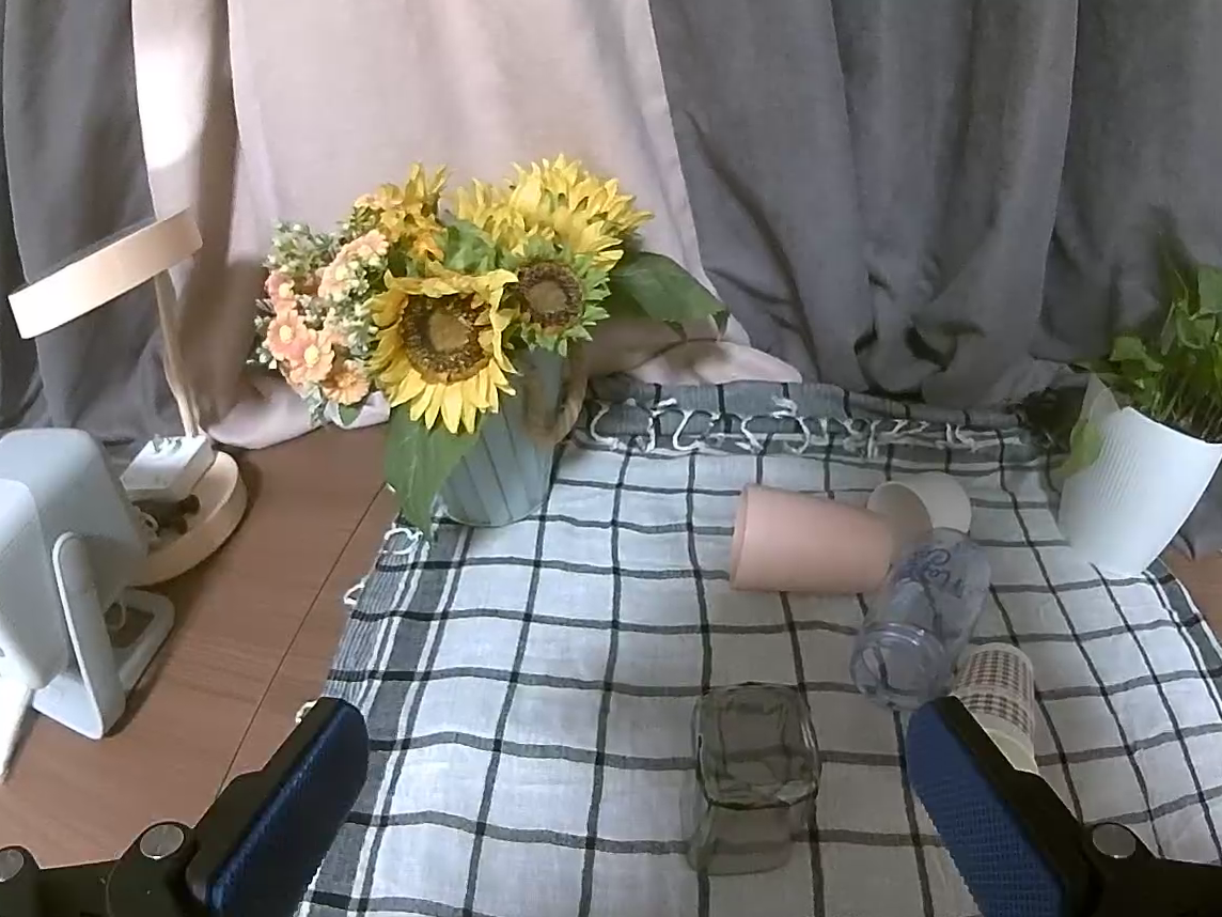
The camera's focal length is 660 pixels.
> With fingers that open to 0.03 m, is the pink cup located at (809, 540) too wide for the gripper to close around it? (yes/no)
Yes
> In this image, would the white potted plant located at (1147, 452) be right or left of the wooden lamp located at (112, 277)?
Right
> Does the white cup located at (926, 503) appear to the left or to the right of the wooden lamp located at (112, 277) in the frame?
Right
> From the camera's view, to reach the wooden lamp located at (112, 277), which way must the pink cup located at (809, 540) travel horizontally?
Left
